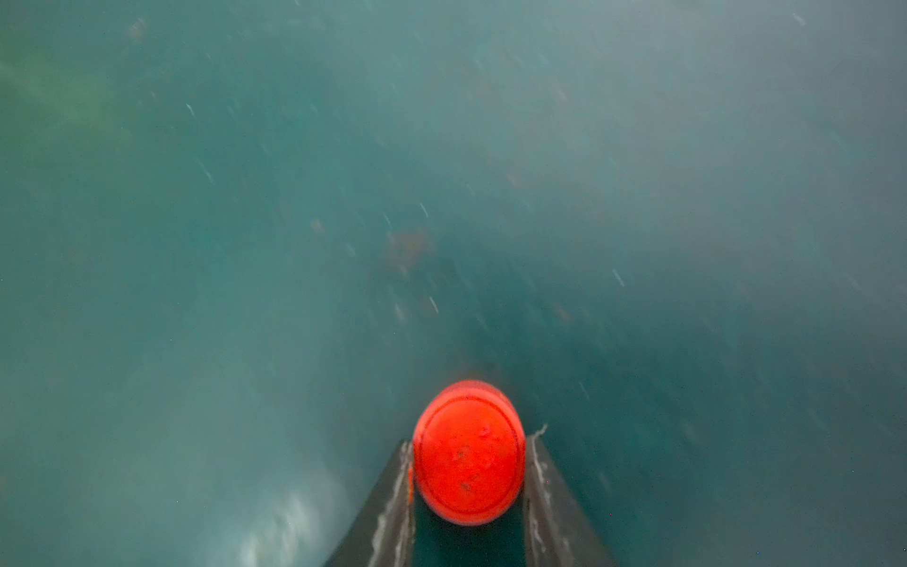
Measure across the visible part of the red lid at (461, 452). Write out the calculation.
Actual span ≈ 2.9 cm
Edge pixels: (414, 452), (524, 452)
Span in pixels = 524 - 414 = 110 px
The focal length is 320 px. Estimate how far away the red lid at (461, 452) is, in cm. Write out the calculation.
Distance = focal length * actual span / span in pixels = 320 * 2.9 / 110 = 8.4 cm
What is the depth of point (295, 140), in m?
0.128
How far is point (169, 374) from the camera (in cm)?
11.1
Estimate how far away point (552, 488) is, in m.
0.076
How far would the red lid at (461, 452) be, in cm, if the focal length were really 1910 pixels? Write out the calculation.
Distance = focal length * actual span / span in pixels = 1910 * 2.9 / 110 = 50.4 cm
